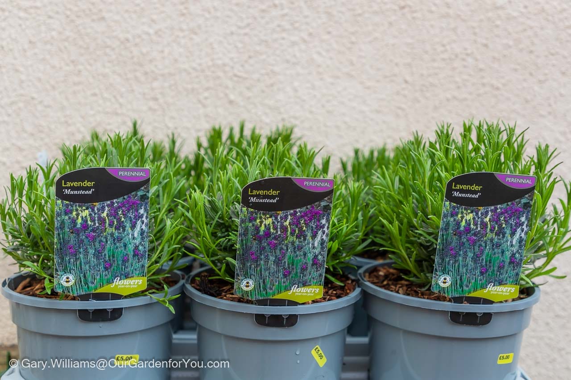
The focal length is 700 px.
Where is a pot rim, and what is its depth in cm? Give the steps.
Position in the image: (439, 303)
Opposite edges: (360, 286), (538, 301)
Span in pixels = √((538 - 360)² + (301 - 286)²) = 179 px
Actual span ≈ 17.0 cm
Distance from the camera = focal length · actual span / span in pixels = 700 · 17.0 / 179 = 66.5 cm
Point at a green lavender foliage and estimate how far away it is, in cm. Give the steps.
Position in the image: (257, 165)
Opposite edges: (187, 201), (372, 210)
Span in pixels = √((372 - 187)² + (210 - 201)²) = 185 px
Actual span ≈ 18.7 cm
Distance from the camera = focal length · actual span / span in pixels = 700 · 18.7 / 185 = 70.8 cm
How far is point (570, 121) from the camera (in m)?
0.995
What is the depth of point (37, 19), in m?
0.948
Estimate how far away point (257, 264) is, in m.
0.649
